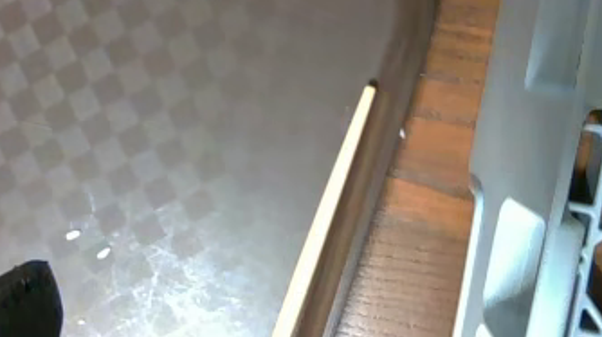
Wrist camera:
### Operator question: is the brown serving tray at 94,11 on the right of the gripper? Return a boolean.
false

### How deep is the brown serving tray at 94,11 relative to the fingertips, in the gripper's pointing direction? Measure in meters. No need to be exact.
About 0.17 meters along the axis.

